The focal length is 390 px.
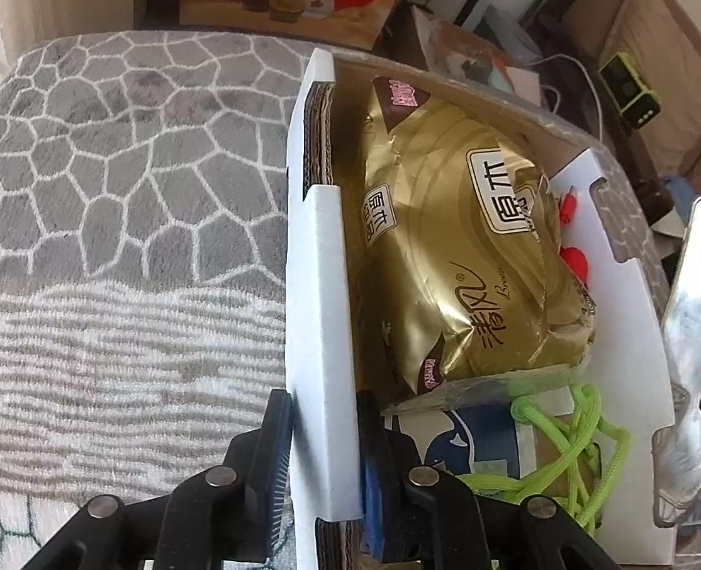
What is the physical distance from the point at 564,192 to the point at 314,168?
0.580 feet

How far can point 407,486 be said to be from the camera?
75mm

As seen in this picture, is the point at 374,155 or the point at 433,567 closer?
the point at 433,567

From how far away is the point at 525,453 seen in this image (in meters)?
0.16

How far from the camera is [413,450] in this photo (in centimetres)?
8.8

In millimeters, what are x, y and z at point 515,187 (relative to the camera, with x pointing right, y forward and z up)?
(72, 156, 43)

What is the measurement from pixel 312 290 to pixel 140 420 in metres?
0.09

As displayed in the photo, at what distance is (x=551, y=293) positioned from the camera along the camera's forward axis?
132 mm

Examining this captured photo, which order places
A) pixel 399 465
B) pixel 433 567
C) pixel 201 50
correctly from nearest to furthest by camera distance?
1. pixel 433 567
2. pixel 399 465
3. pixel 201 50

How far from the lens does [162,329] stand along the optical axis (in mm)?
143

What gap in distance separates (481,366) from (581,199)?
16.5 centimetres

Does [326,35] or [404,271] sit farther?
[326,35]

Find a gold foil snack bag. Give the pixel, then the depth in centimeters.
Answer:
(457, 271), 11.8 centimeters

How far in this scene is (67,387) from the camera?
120mm

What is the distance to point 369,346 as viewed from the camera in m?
0.14

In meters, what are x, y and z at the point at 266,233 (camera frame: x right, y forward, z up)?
(-0.038, 0.175, 0.024)

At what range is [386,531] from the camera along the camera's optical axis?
6.6cm

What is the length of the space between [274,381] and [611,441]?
0.606ft
